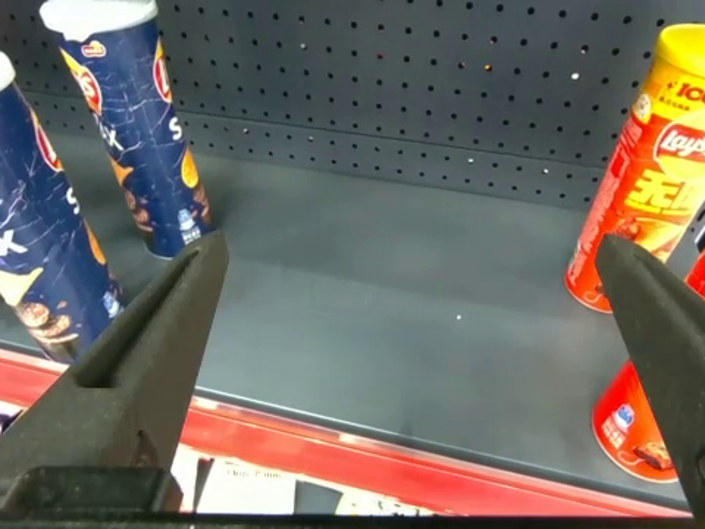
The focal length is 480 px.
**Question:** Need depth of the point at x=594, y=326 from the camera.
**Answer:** 37.9 cm, roughly.

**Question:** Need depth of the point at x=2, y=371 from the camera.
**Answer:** 38.0 cm, roughly.

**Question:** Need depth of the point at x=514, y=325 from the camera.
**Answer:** 38.2 cm, roughly.

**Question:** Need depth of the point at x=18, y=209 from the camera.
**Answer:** 27.2 cm, roughly.

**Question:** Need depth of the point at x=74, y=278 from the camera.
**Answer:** 31.8 cm, roughly.

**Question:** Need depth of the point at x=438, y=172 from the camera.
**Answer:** 50.1 cm, roughly.

